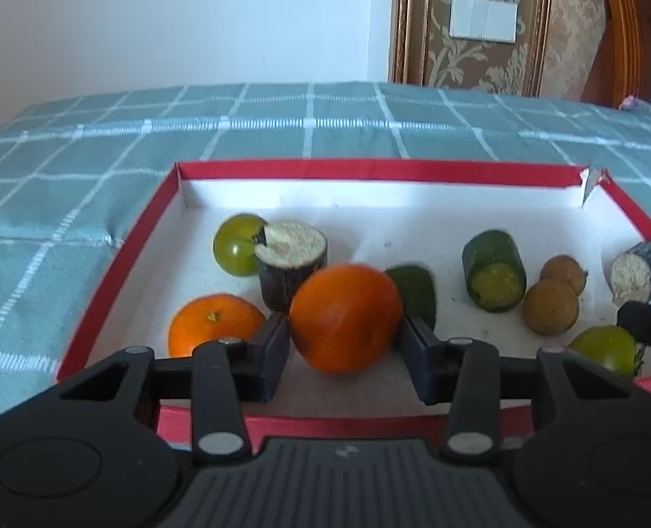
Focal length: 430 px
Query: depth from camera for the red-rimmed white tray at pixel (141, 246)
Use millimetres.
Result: 213 millimeters
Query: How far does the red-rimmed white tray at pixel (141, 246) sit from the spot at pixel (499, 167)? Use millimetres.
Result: 236 millimeters
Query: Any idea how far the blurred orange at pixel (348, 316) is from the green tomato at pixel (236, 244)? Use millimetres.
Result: 93 millimeters
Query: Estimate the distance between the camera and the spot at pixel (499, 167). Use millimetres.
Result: 273 millimeters
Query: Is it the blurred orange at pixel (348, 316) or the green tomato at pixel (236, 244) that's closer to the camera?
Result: The blurred orange
